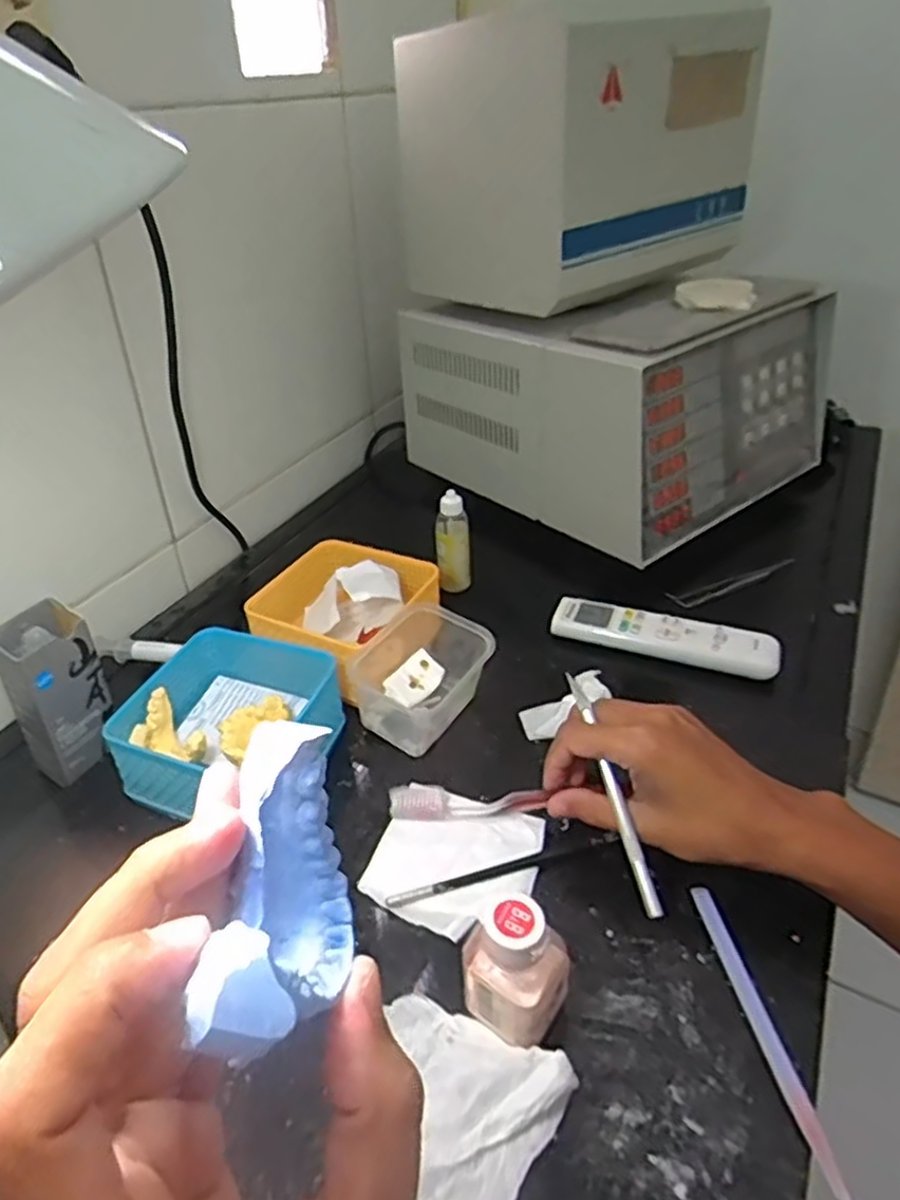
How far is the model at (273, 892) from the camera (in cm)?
16.0
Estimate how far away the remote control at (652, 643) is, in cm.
63.3
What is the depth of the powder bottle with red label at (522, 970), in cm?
35.8
